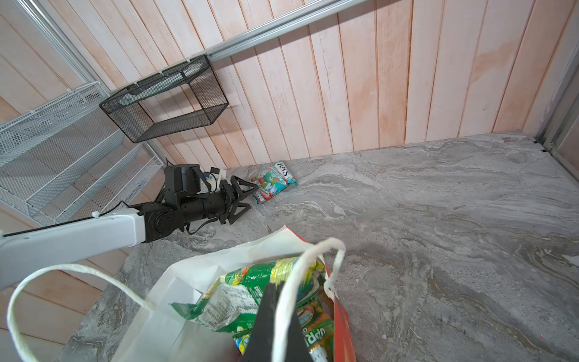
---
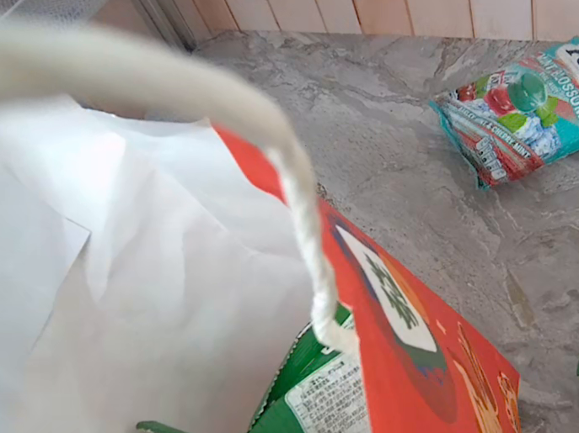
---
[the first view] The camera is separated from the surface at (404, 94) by 19.9 inches.
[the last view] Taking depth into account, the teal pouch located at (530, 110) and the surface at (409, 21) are 8.8 inches apart.
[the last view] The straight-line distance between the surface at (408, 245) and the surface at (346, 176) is 4.3 inches.
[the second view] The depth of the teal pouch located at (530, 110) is 17.7 inches.
